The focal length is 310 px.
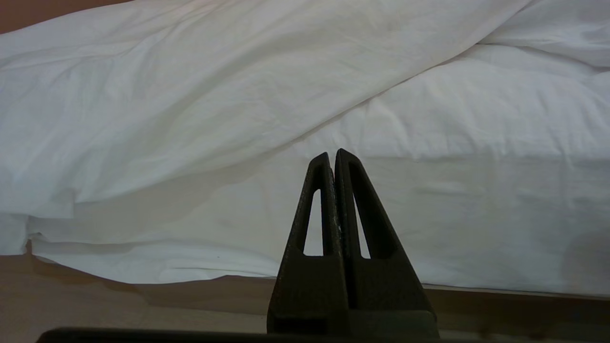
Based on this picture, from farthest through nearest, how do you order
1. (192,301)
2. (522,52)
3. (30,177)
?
1. (192,301)
2. (522,52)
3. (30,177)

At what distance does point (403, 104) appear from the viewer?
37.7 cm

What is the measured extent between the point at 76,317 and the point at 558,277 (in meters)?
1.041

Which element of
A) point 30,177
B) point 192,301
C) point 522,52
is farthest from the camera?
point 192,301

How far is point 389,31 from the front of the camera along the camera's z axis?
0.374 m

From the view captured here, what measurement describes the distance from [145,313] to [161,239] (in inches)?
15.90

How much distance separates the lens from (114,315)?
2.582 ft

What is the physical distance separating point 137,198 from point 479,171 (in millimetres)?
463

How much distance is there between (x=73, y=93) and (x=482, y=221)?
51.3cm

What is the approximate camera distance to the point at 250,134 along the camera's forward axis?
358 mm

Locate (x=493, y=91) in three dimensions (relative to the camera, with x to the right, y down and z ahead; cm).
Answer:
(22.8, -10.1, 37.7)

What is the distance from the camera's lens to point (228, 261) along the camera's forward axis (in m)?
0.492

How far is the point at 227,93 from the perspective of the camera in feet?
1.121

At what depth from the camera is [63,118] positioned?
13.49 inches

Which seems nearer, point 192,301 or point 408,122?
point 408,122

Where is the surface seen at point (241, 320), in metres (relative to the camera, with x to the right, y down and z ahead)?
(-0.157, 0.353, 0.744)

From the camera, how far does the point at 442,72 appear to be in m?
0.407

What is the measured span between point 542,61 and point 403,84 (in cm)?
22.7

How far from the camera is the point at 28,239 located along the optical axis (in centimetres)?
55.0

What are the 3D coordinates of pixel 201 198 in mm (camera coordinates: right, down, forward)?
(-151, 34, 443)

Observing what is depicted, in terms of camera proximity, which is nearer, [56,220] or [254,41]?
[254,41]

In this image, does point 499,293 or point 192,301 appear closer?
point 499,293

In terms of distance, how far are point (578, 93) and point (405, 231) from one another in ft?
0.865
